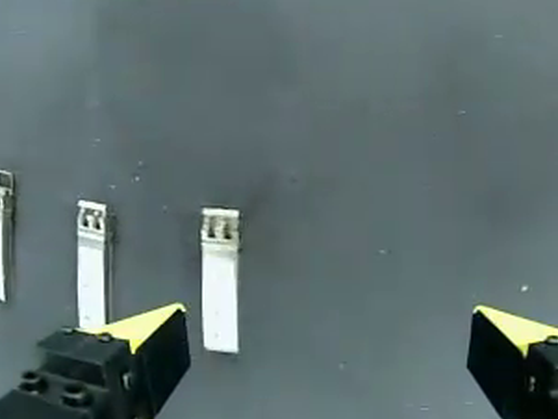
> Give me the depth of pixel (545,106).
About 5.9 inches
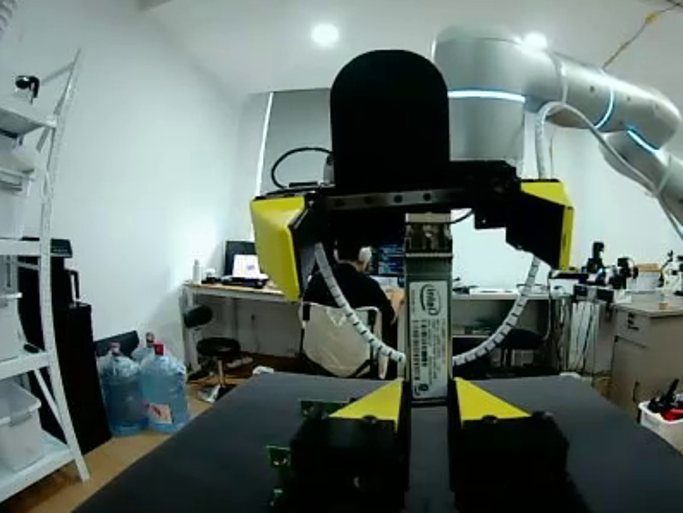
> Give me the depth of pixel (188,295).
About 109.2 inches
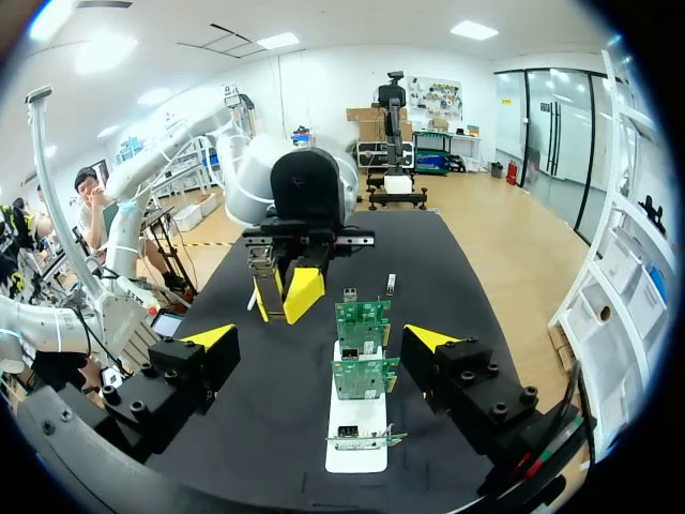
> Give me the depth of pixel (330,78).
About 120.9 inches
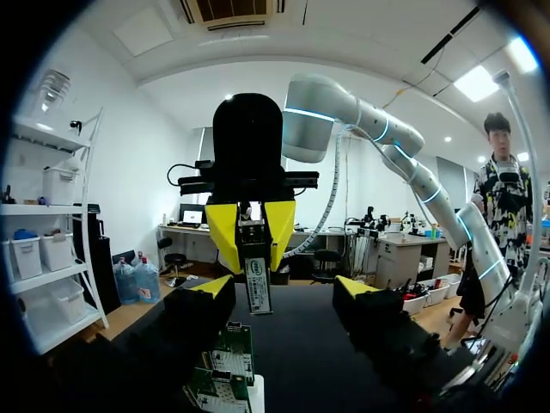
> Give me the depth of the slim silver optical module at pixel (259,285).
About 3.7 inches
